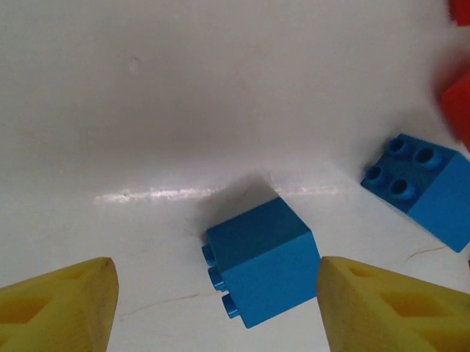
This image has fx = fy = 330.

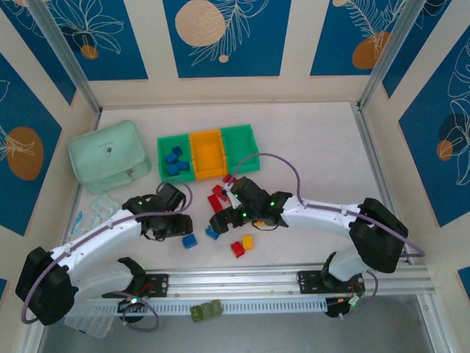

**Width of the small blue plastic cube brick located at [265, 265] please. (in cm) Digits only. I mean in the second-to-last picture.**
3.8

